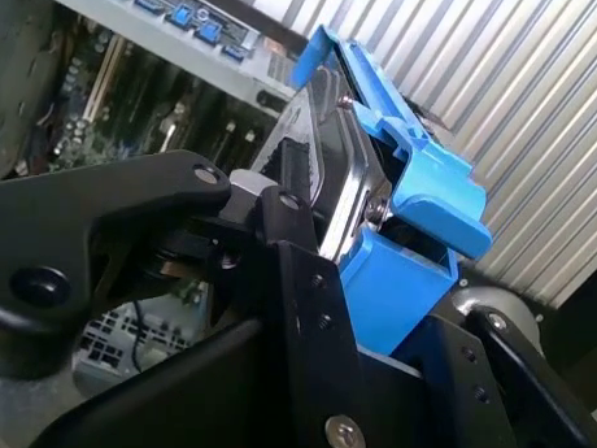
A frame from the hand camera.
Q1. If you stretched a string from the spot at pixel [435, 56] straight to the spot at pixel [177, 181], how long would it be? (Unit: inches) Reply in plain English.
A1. Just about 17.6 in.

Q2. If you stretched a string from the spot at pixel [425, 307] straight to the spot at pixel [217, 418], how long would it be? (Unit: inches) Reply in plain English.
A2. Just about 2.4 in.

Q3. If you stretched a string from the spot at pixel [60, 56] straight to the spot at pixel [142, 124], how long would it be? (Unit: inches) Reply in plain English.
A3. Just about 3.5 in.

